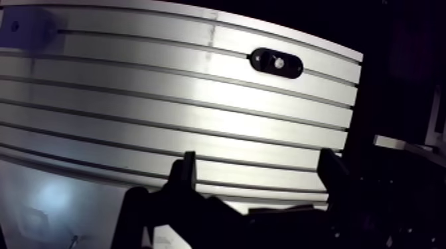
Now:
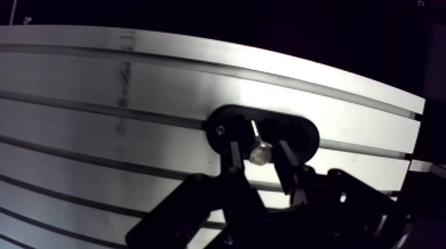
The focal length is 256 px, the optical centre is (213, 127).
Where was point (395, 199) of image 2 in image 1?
[352, 111]
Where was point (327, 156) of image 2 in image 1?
[308, 77]
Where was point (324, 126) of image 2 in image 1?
[305, 61]
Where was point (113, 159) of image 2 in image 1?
[201, 74]
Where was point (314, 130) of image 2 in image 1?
[300, 61]
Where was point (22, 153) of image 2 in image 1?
[138, 72]
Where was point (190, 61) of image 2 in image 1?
[243, 27]
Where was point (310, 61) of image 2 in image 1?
[297, 31]
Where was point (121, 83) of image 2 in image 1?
[210, 35]
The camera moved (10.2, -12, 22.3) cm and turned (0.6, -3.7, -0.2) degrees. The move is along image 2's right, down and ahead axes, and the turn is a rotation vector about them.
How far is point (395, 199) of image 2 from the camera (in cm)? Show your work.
In image 1: (352, 111)
Lens distortion: too large to triangulate
Estimated depth ≈ 25.4 cm
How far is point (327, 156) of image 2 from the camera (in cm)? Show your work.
In image 1: (308, 77)
Lens distortion: too large to triangulate
Estimated depth ≈ 23.3 cm
